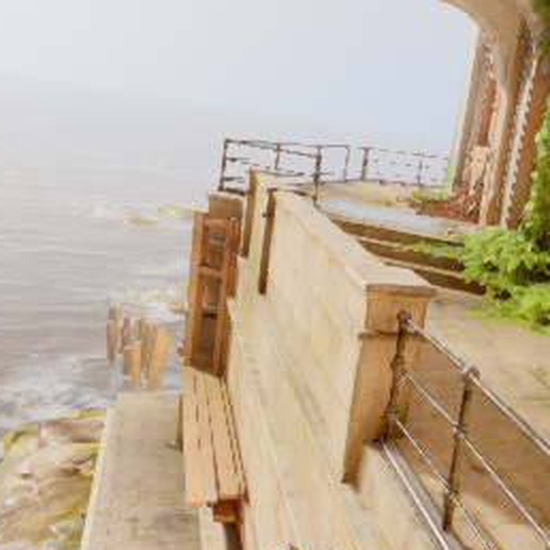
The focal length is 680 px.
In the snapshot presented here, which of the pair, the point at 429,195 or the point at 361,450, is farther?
the point at 429,195

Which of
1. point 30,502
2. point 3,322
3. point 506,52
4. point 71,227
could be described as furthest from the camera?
point 71,227

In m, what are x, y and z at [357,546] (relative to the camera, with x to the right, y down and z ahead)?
(0.55, 1.75, 4.40)

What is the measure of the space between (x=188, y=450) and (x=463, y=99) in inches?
408

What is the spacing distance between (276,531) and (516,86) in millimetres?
9696

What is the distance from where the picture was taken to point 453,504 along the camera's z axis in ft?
12.2

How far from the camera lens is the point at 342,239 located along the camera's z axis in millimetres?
6334

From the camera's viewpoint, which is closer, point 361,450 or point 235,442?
point 361,450

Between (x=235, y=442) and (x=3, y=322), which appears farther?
(x=3, y=322)

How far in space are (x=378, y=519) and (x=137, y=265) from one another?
135ft

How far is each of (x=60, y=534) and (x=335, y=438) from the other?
10160mm

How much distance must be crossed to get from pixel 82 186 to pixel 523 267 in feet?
227

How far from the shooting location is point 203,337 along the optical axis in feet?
45.4

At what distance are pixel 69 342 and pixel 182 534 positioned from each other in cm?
2027

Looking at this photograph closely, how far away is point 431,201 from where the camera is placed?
53.7ft

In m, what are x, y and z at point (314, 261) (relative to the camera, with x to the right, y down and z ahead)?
(0.45, -0.14, 7.00)

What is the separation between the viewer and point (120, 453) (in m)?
13.9

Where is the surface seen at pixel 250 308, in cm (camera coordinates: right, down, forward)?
(-28, 50, 1064)

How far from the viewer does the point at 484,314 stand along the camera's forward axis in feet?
27.9

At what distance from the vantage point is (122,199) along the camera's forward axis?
69725 millimetres

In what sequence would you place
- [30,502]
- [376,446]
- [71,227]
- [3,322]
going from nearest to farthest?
1. [376,446]
2. [30,502]
3. [3,322]
4. [71,227]

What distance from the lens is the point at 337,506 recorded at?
510cm

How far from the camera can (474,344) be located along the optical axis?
751 centimetres
